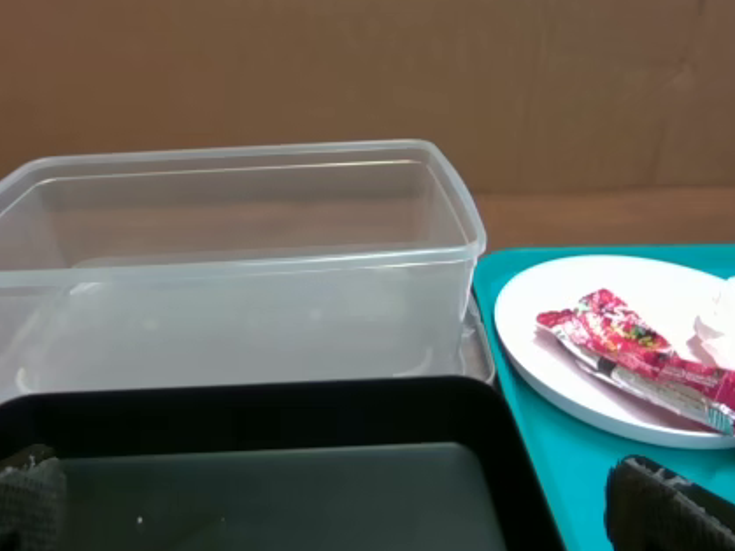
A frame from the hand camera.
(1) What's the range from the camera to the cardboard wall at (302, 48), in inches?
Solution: The z-distance from the camera to the cardboard wall at (302, 48) is 21.6 inches.
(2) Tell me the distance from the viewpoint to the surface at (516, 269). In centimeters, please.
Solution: The distance from the camera to the surface at (516, 269) is 46.6 centimeters.
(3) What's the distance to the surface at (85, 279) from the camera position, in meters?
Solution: The depth of the surface at (85, 279) is 0.279 meters.
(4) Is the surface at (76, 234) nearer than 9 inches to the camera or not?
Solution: no
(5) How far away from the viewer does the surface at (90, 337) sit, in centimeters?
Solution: The surface at (90, 337) sits 30.5 centimeters from the camera.
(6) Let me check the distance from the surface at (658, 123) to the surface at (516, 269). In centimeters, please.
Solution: Measured in 3D, the distance from the surface at (658, 123) to the surface at (516, 269) is 26.4 centimeters.
